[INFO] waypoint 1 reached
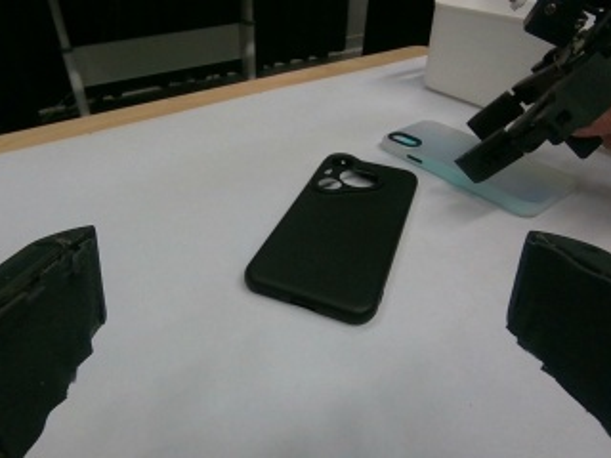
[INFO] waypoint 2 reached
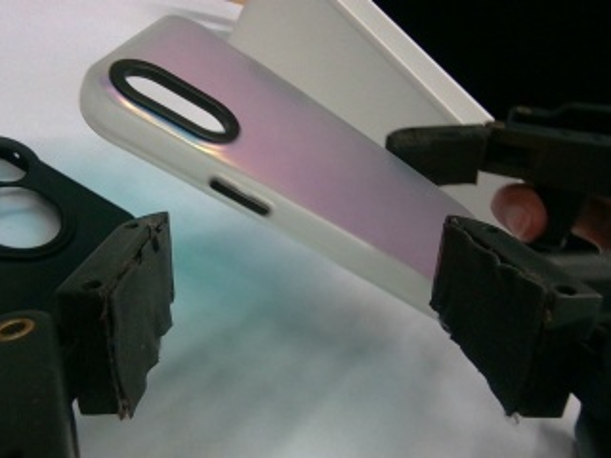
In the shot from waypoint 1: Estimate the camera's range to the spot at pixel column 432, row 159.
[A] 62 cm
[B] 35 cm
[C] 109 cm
B
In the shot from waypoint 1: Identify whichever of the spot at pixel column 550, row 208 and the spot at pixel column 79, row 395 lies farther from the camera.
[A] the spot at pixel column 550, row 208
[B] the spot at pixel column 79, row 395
A
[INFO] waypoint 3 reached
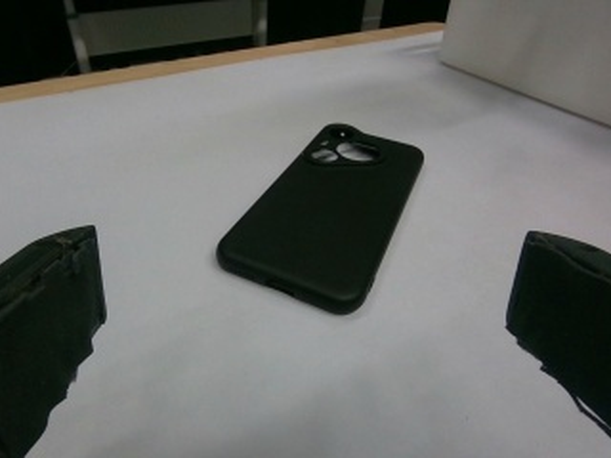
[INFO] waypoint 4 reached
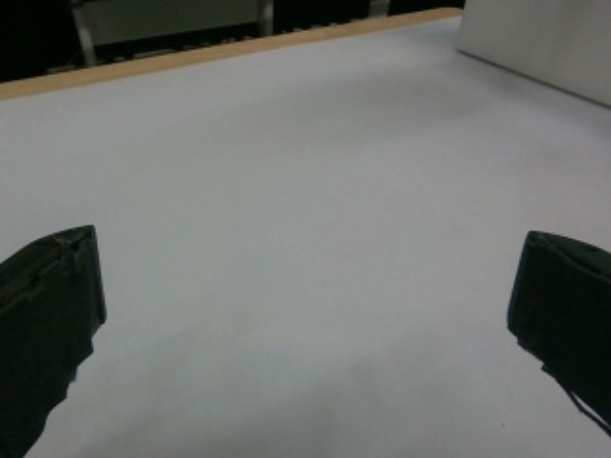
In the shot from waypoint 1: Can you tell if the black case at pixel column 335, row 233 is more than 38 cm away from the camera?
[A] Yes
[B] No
B
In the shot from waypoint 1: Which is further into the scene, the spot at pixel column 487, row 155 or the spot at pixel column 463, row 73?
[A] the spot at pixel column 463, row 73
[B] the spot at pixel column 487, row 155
A
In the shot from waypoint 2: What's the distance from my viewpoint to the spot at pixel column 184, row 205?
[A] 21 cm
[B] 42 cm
A
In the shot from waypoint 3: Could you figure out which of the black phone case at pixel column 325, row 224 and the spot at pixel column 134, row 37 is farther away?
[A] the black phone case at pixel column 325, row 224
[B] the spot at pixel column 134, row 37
B
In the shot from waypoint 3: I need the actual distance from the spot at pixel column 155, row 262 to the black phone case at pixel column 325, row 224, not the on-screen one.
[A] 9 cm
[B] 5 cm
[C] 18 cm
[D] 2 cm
A
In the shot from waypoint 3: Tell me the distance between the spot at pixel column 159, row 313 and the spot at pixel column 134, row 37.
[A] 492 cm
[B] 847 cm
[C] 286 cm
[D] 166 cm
D
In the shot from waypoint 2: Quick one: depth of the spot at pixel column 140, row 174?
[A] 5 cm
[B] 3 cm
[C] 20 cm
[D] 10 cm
C
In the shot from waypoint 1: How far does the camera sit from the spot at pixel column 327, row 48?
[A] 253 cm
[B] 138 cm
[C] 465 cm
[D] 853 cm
A
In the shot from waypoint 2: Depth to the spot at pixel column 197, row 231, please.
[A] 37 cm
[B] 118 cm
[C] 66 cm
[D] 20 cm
D
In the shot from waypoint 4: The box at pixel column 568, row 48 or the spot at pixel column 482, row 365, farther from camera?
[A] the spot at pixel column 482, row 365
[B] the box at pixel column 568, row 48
B
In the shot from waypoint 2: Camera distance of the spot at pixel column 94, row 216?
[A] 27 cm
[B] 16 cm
B
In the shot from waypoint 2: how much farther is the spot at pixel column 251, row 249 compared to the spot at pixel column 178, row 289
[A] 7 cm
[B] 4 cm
B
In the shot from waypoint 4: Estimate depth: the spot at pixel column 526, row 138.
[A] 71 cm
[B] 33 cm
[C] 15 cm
B
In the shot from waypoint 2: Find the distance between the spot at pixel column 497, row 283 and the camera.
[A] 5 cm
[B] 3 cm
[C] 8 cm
C
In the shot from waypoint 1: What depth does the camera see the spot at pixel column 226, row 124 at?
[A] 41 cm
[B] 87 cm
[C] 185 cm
A
